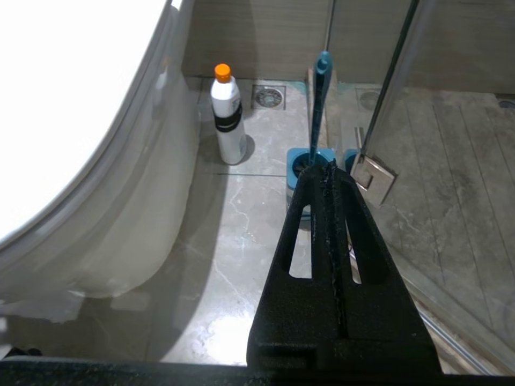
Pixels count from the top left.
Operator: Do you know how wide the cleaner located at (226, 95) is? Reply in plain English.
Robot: From the image, the width of the cleaner located at (226, 95) is estimated at 2.2 inches.
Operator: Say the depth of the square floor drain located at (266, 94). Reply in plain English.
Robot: The square floor drain located at (266, 94) lies at roughly 36.6 inches from the camera.
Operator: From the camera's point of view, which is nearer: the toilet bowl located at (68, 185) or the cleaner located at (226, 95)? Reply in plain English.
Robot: Looking at the toilet bowl located at (68, 185) and the cleaner located at (226, 95), what sits nearer the lens is the toilet bowl.
